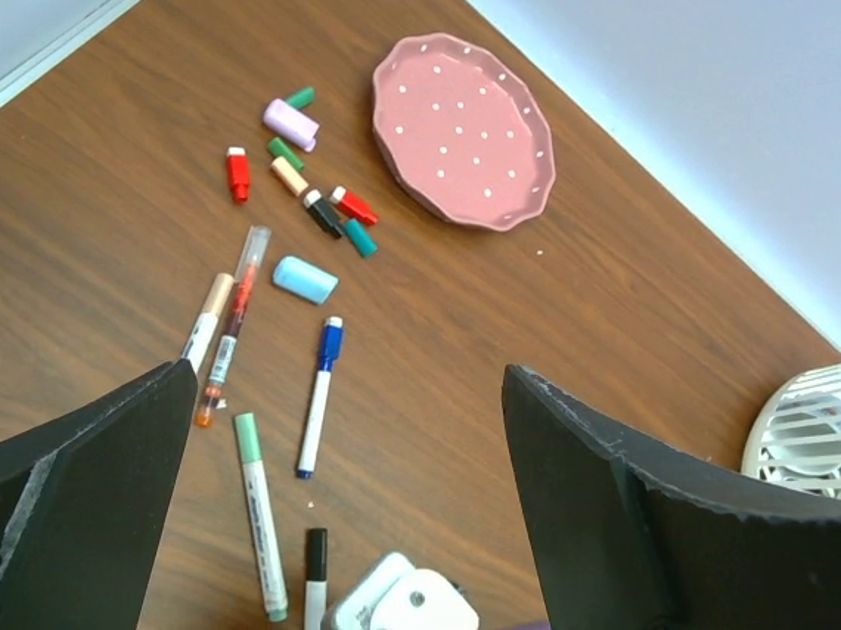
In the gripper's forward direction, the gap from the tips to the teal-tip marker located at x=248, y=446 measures 8.2 cm.
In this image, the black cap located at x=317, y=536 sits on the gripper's left.
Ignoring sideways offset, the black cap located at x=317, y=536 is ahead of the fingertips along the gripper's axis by 4.1 cm.
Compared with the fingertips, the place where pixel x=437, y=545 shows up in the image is lower.
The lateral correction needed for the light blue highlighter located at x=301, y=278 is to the left.
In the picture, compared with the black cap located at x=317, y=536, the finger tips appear higher.
